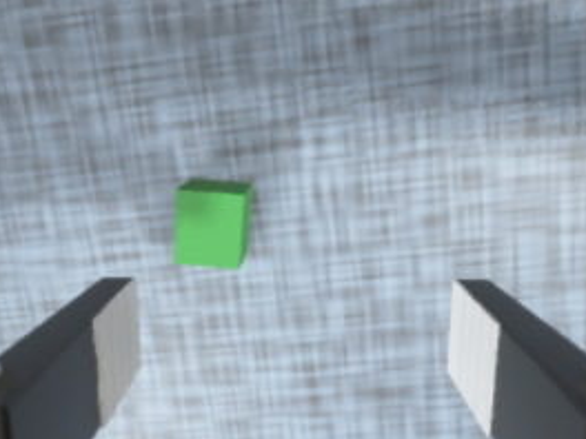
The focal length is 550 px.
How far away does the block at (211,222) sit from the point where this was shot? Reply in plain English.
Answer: I'd estimate 11.0 in.
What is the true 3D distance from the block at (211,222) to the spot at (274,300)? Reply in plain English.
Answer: Approximately 2.9 in.
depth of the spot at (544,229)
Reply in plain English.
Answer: It's roughly 12.2 in from the lens.
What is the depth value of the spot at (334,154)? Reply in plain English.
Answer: Roughly 12.0 in.
